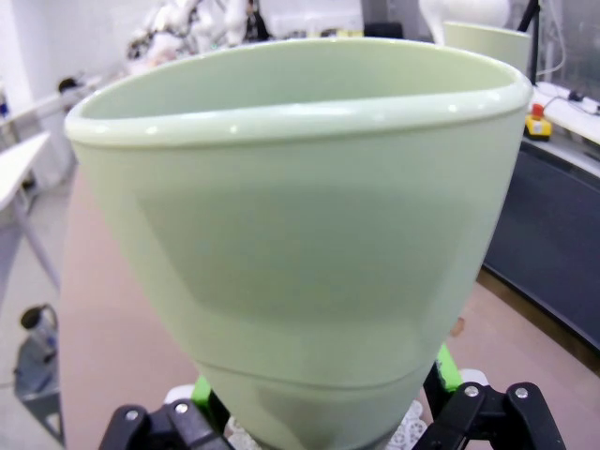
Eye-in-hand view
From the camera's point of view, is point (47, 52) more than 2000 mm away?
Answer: yes
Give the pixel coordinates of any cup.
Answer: (300, 235)
